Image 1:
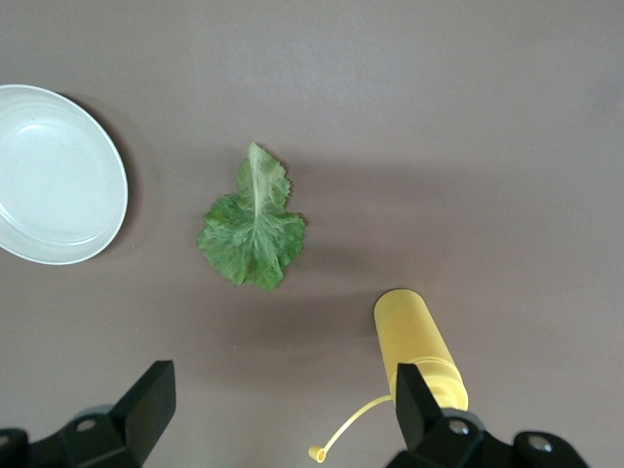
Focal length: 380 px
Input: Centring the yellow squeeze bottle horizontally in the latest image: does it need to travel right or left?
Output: left
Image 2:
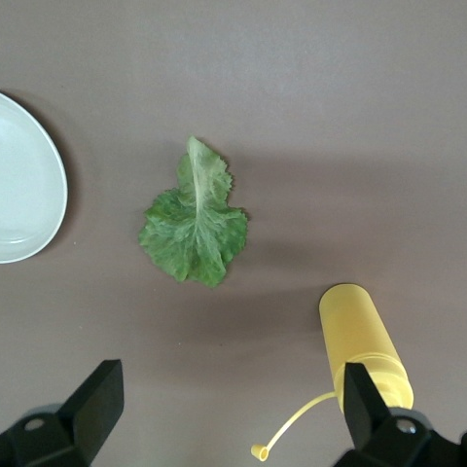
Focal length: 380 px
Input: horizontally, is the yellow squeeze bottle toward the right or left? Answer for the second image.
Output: right
